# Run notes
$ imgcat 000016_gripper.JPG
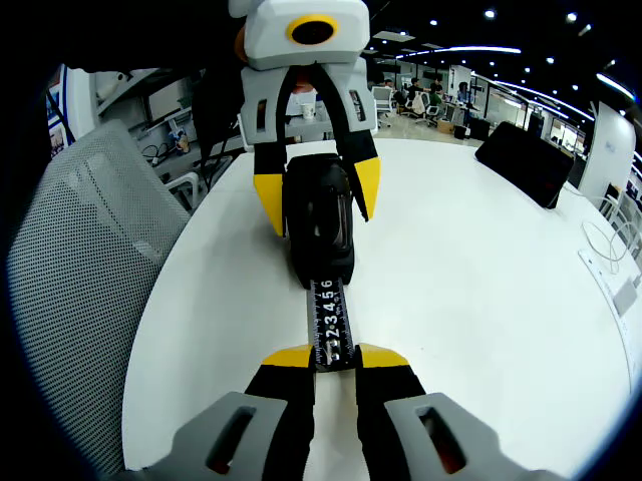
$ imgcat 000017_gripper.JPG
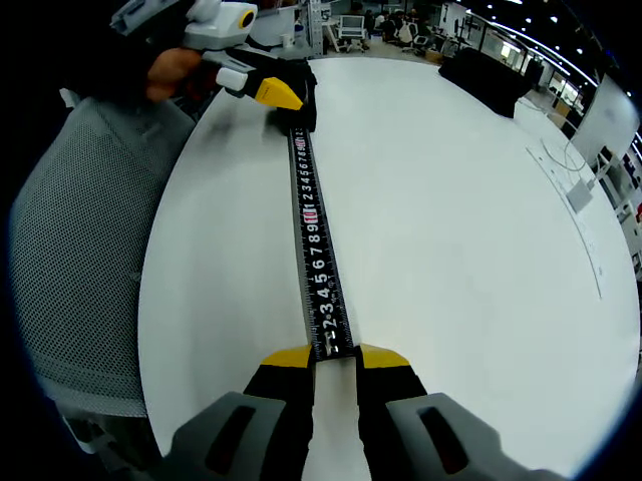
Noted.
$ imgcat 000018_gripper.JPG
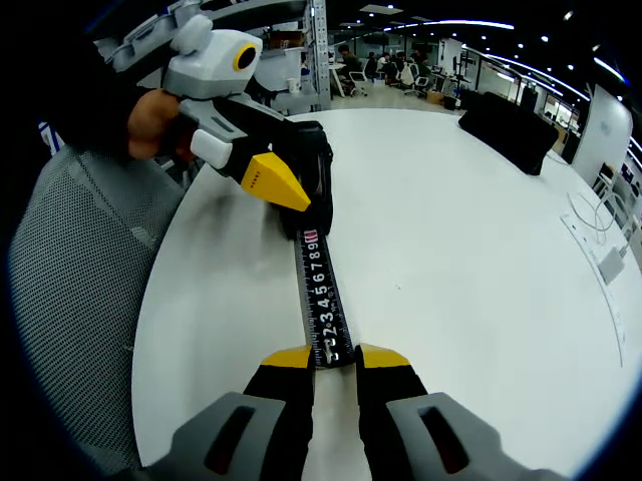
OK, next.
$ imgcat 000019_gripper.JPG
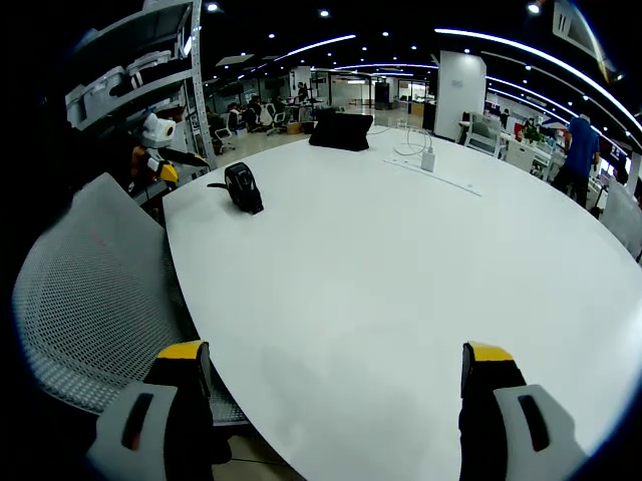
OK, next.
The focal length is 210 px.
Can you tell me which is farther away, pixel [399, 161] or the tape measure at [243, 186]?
pixel [399, 161]
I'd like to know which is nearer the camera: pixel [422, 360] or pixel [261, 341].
pixel [422, 360]
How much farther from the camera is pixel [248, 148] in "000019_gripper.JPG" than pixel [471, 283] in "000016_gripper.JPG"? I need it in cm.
351.9 centimetres
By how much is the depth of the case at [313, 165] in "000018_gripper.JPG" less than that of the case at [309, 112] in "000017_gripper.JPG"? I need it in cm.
5.4 centimetres
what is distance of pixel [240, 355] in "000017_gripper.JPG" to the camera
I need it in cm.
12.4 centimetres
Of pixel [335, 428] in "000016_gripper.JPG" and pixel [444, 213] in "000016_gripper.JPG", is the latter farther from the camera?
yes
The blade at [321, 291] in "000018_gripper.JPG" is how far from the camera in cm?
13.7 centimetres
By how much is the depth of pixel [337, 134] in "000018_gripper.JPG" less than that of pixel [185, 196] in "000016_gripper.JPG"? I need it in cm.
74.2 centimetres
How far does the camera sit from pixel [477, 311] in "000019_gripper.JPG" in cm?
19.7 centimetres
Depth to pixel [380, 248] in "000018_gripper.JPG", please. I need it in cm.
17.3 centimetres
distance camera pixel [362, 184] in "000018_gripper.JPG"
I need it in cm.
23.1 centimetres
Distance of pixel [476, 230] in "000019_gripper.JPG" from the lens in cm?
31.1 centimetres
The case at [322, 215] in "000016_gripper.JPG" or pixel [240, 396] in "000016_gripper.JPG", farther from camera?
the case at [322, 215] in "000016_gripper.JPG"
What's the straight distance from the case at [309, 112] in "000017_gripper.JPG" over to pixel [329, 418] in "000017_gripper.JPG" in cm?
27.6 centimetres
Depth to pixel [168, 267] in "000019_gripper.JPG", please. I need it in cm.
30.1 centimetres
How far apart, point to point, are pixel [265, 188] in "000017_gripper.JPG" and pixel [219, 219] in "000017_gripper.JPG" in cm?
5.2 centimetres
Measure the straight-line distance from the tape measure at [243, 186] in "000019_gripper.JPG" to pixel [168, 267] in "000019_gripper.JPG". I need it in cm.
20.5 centimetres
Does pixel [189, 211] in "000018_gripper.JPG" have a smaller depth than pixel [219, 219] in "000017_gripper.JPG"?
no
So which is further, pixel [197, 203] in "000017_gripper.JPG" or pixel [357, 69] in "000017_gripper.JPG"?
pixel [357, 69] in "000017_gripper.JPG"
